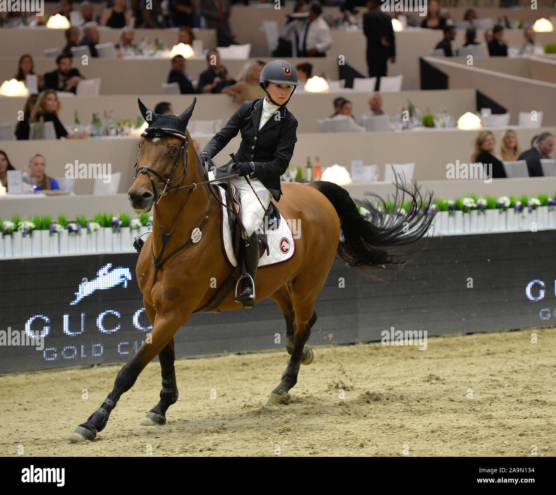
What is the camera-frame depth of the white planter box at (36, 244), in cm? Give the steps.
Opposite edges: (36, 230), (36, 255)
Physical size across the line of sight ≈ 26.0 cm
Apparent size = 255 - 230 = 25 px
Focal length ≈ 710 px
Depth = focal length × physical size / apparent size = 710 × 26.0 / 25 = 738.4 cm
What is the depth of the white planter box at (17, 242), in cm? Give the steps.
Opposite edges: (17, 231), (17, 256)
Physical size across the line of sight ≈ 25.4 cm
Apparent size = 256 - 231 = 25 px
Depth = focal length × physical size / apparent size = 710 × 25.4 / 25 = 721.4 cm
